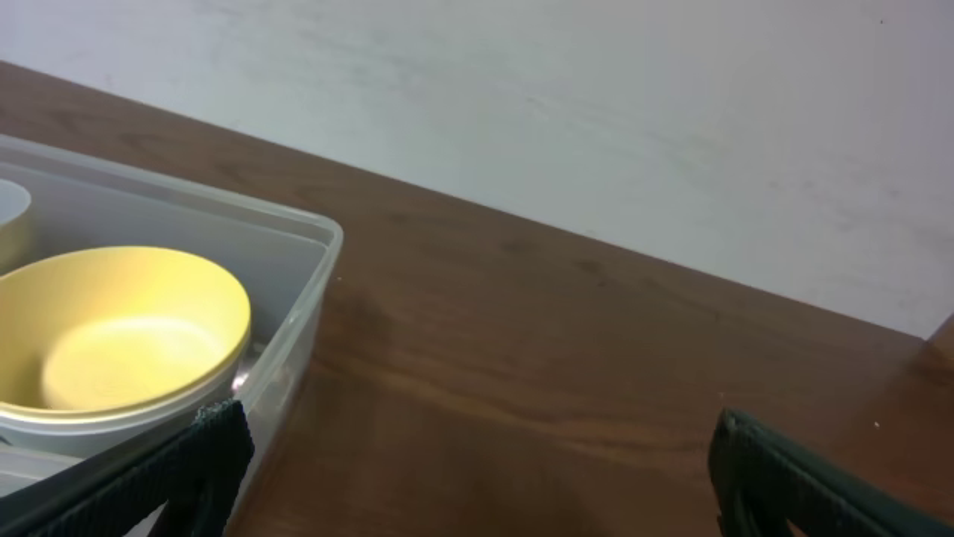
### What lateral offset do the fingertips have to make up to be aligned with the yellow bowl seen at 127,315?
For the yellow bowl seen at 127,315: 199 mm to the left.

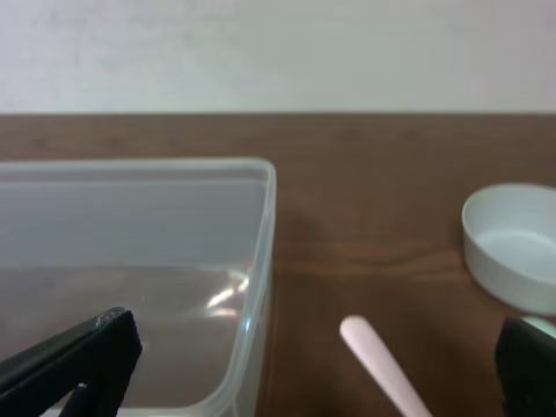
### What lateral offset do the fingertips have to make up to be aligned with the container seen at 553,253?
For the container seen at 553,253: 209 mm to the right.

